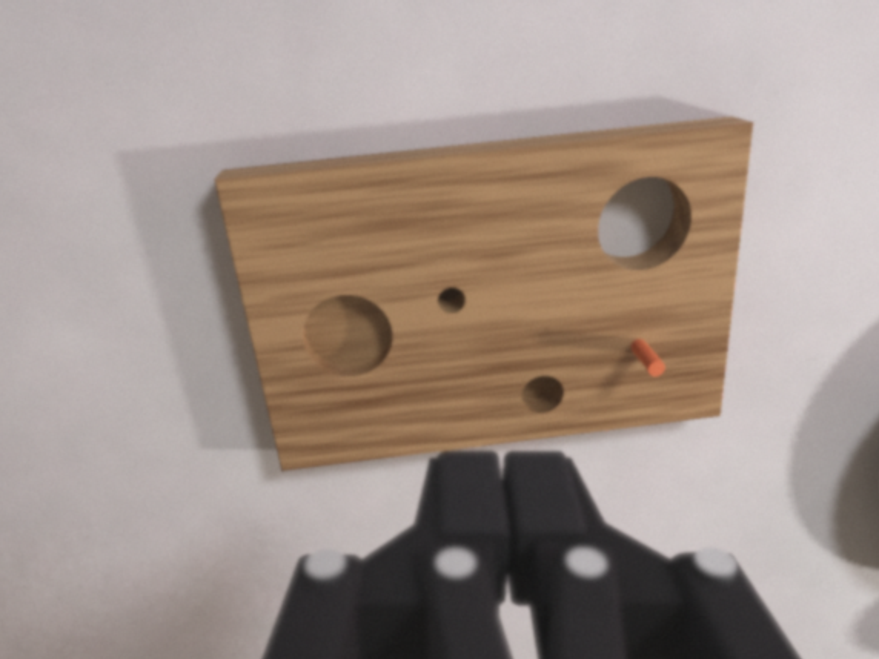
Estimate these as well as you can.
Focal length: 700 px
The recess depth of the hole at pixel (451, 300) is 1 cm.
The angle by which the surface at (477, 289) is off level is 0°.
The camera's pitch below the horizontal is 66°.
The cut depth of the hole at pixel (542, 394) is 1 cm.
